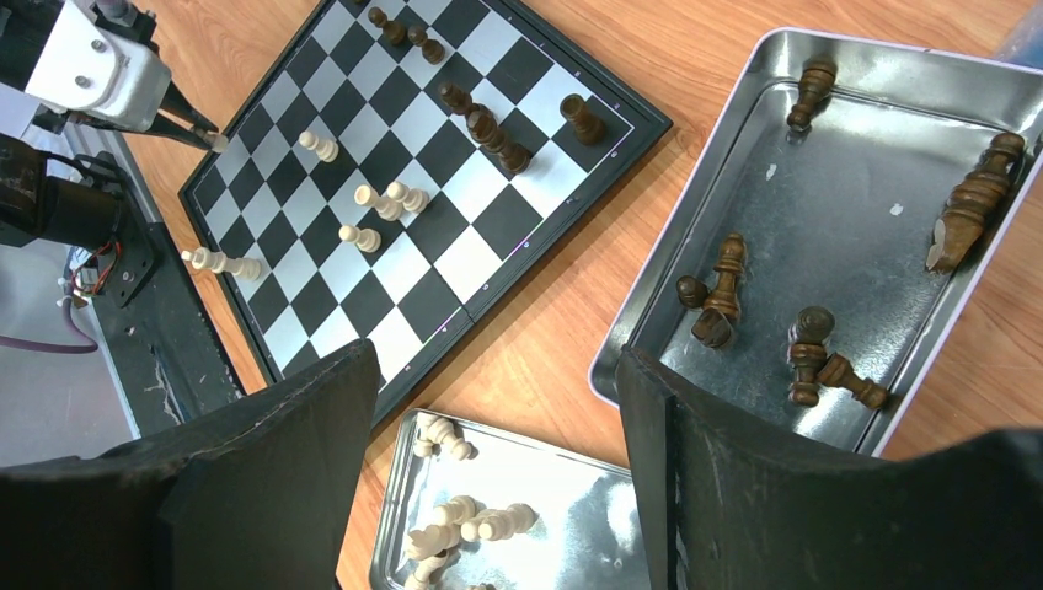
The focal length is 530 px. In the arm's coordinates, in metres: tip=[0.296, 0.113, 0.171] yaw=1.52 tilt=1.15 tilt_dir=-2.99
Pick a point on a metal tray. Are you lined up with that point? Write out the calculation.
Metal tray: at (581, 550)
Spot straight below the gripper: (601, 378)
Gap right in the picture ≈ -0.029 m
Gap up in the picture ≈ -0.088 m
Picture right, in the arm's axes = (cos(yaw), sin(yaw)) = (cos(1.52), sin(1.52)) = (0.051, 0.999)
Picture up, in the arm's axes = (-sin(yaw), cos(yaw)) = (-0.999, 0.051)
Move = gap right × picture right + gap up × picture up = -0.029 × (0.051, 0.999) + (-0.088) × (-0.999, 0.051) = (0.086, -0.033) m
Target = tip + move = (0.296, 0.113) + (0.086, -0.033) = (0.382, 0.080) m
Length of the move = √(0.086² + (-0.033)²) = 0.092 m
Lined up (within 0.02 m)? 0.092 ≥ 0.02, so no
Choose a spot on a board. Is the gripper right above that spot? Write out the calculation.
Board: at (349, 86)
Spot straight below the gripper: (601, 378)
Gap right in the picture ≈ -0.195 m
Gap up in the picture ≈ 0.228 m
Picture right, in the arm's axes = (cos(yaw), sin(yaw)) = (cos(1.52), sin(1.52)) = (0.051, 0.999)
Picture up, in the arm's axes = (-sin(yaw), cos(yaw)) = (-0.999, 0.051)
Move = gap right × picture right + gap up × picture up = -0.195 × (0.051, 0.999) + 0.228 × (-0.999, 0.051) = (-0.238, -0.183) m
Target = tip + move = (0.296, 0.113) + (-0.238, -0.183) = (0.058, -0.070) m
Length of the move = √((-0.238)² + (-0.183)²) = 0.300 m
Lined up (within 0.02 m)? 0.300 ≥ 0.02, so no
